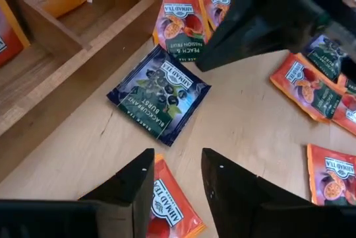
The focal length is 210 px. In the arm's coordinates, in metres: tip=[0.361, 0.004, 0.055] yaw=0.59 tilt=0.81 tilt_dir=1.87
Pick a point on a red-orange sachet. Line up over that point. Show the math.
Red-orange sachet: pixel (167, 205)
Spot straight below the gripper: (145, 176)
Offset right in the image: about 0.017 m
Offset up in the image: about -0.020 m
Image right, in the arm's axes = (cos(yaw), sin(yaw)) = (cos(0.59), sin(0.59)) = (0.831, 0.556)
Image up, in the arm's axes = (-sin(yaw), cos(yaw)) = (-0.556, 0.831)
Move = offset right * image right + offset up * image up = 0.017 * (0.831, 0.556) + (-0.020) * (-0.556, 0.831) = (0.025, -0.007) m
Goal = tip + move = (0.361, 0.004) + (0.025, -0.007) = (0.386, -0.003) m
Length of the move = sqrt(0.025^2 + (-0.007)^2) = 0.026 m
Lined up before the move (within 0.02 m)? 0.026 >= 0.02, so no
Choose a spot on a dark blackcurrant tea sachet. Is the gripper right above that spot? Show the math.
Dark blackcurrant tea sachet: pixel (160, 99)
Spot straight below the gripper: (145, 176)
Offset right in the image: about 0.011 m
Offset up in the image: about 0.063 m
Image right, in the arm's axes = (cos(yaw), sin(yaw)) = (cos(0.59), sin(0.59)) = (0.831, 0.556)
Image up, in the arm's axes = (-sin(yaw), cos(yaw)) = (-0.556, 0.831)
Move = offset right * image right + offset up * image up = 0.011 * (0.831, 0.556) + 0.063 * (-0.556, 0.831) = (-0.026, 0.058) m
Goal = tip + move = (0.361, 0.004) + (-0.026, 0.058) = (0.335, 0.062) m
Length of the move = sqrt((-0.026)^2 + 0.058^2) = 0.064 m
Lined up (within 0.02 m)? 0.064 >= 0.02, so no
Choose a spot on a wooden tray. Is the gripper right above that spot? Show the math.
Wooden tray: pixel (71, 73)
Spot straight below the gripper: (145, 176)
Offset right in the image: about -0.056 m
Offset up in the image: about 0.049 m
Image right, in the arm's axes = (cos(yaw), sin(yaw)) = (cos(0.59), sin(0.59)) = (0.831, 0.556)
Image up, in the arm's axes = (-sin(yaw), cos(yaw)) = (-0.556, 0.831)
Move = offset right * image right + offset up * image up = -0.056 * (0.831, 0.556) + 0.049 * (-0.556, 0.831) = (-0.074, 0.010) m
Goal = tip + move = (0.361, 0.004) + (-0.074, 0.010) = (0.287, 0.014) m
Length of the move = sqrt((-0.074)^2 + 0.010^2) = 0.075 m
Lined up (within 0.02 m)? 0.075 >= 0.02, so no
